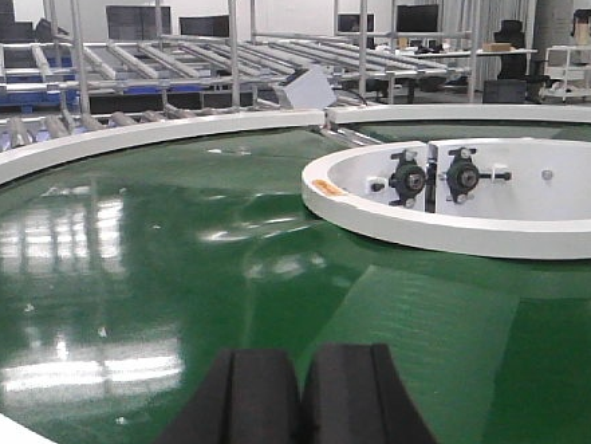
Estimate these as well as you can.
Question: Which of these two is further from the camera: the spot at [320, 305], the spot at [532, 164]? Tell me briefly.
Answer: Looks like the spot at [532, 164].

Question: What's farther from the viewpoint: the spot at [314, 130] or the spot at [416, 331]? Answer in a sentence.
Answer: The spot at [314, 130] is the more distant one.

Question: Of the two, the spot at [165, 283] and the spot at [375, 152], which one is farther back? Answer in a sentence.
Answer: The more distant is the spot at [375, 152].

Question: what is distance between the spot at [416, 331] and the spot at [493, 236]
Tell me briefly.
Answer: Straight line: 0.201 meters.

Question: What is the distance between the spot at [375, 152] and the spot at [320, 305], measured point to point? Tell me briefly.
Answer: Best guess: 0.579 meters.

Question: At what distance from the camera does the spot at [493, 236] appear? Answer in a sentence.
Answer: The spot at [493, 236] sits about 0.704 meters away.

